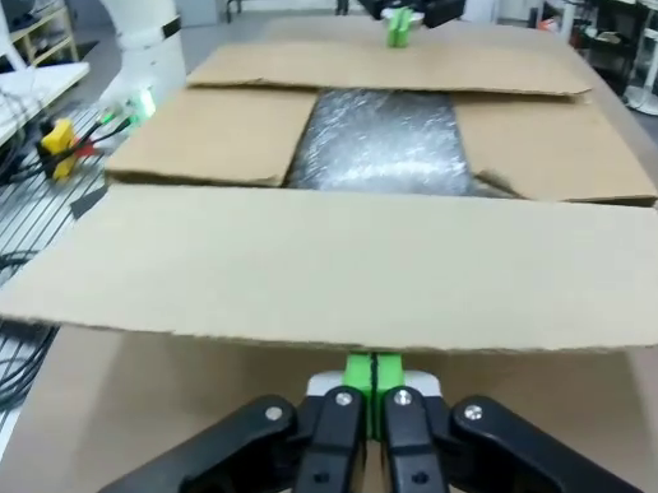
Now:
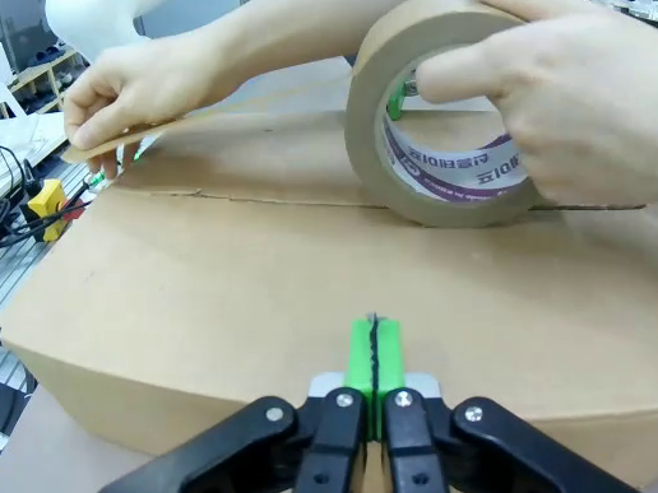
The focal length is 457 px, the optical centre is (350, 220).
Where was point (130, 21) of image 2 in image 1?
out of view
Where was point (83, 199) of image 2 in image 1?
[92, 138]
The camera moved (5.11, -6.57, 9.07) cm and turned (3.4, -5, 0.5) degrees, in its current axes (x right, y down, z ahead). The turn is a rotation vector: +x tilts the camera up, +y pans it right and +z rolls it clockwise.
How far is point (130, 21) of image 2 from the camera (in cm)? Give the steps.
In image 1: out of view, so can't triangulate
Depth by eye ≈ 56.3 cm
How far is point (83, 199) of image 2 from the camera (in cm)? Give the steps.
In image 1: (92, 138)
Lens distortion: too large to triangulate
Depth by eye ≈ 68.3 cm
